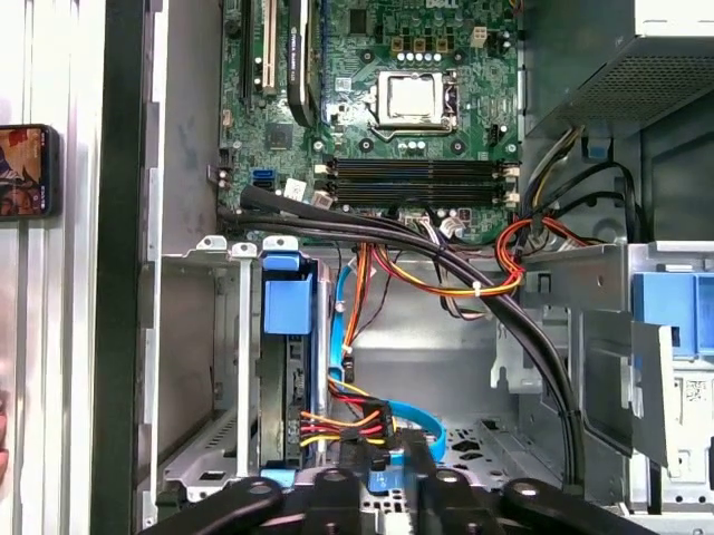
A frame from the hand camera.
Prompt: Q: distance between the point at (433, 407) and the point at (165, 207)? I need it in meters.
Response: roughly 0.256 m

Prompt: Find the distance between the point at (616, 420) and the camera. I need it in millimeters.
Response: I'd estimate 233 mm.

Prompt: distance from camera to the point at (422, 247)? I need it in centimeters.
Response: I'd say 29.6 cm.

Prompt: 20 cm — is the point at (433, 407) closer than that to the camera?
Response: no

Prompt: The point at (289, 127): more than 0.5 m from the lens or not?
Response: no

